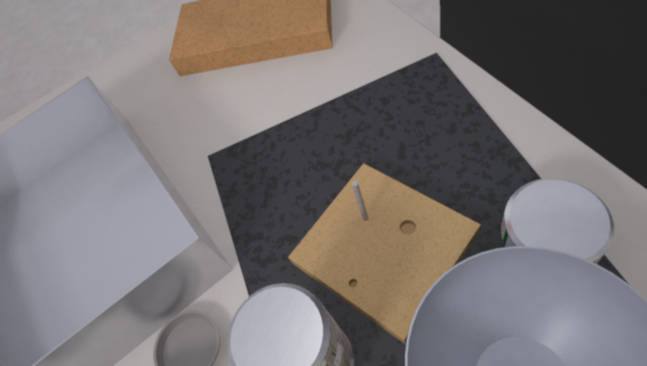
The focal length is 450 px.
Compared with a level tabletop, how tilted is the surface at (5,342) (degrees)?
0
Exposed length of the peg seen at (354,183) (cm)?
6.7
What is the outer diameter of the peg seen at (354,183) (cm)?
0.6
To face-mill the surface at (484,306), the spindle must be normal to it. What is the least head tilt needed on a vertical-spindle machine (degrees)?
44
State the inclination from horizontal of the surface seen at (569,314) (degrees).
46
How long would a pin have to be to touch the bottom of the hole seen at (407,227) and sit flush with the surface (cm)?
0.8
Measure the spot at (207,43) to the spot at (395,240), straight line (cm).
38.5
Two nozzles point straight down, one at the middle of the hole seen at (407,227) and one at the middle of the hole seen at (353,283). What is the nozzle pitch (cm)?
7.4
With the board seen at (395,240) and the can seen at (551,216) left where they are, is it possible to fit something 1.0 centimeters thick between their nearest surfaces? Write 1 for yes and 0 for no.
1
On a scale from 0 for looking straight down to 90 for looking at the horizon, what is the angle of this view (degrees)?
34
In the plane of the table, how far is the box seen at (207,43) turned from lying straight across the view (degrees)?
1
